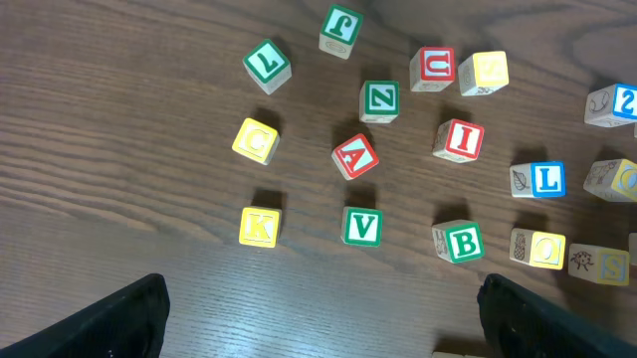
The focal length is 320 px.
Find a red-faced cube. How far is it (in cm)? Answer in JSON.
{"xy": [459, 138], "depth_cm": 27.6}
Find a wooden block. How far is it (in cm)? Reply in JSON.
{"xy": [343, 20], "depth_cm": 27.7}
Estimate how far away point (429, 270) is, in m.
0.30
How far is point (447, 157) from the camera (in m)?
0.29
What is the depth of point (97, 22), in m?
0.30
